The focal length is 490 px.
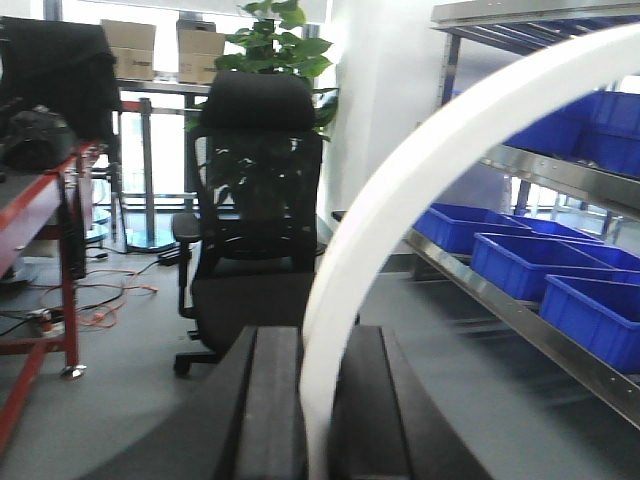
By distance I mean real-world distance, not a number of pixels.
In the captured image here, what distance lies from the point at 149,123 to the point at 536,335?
200.4 cm

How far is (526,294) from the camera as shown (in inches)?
71.62

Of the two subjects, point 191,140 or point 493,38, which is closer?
point 191,140

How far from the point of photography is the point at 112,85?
180.6cm

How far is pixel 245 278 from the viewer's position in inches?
67.19

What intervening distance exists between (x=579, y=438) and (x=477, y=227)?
0.894 meters

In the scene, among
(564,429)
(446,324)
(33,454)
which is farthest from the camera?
(446,324)

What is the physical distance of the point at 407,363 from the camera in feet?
0.312

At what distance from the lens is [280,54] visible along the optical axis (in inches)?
107.41

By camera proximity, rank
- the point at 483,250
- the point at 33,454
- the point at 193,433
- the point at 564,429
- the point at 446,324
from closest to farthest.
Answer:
the point at 193,433, the point at 33,454, the point at 564,429, the point at 483,250, the point at 446,324

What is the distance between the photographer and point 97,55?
171.1 centimetres

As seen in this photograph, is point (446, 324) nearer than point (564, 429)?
No

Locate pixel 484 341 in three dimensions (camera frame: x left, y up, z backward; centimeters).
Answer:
(-77.4, -55.0, -220.6)

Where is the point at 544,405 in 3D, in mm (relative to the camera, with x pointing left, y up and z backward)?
(-859, -689, -1828)

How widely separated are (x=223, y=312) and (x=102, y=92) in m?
0.939

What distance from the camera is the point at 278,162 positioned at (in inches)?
69.10

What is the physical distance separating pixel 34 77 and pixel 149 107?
2.750 feet

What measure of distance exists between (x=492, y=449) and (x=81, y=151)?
1692 millimetres

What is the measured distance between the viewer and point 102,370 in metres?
1.780

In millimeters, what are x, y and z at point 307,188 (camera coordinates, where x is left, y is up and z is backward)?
(8, 106, -1798)

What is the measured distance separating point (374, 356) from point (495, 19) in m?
2.086

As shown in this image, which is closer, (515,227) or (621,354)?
(621,354)

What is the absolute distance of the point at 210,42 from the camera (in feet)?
8.650
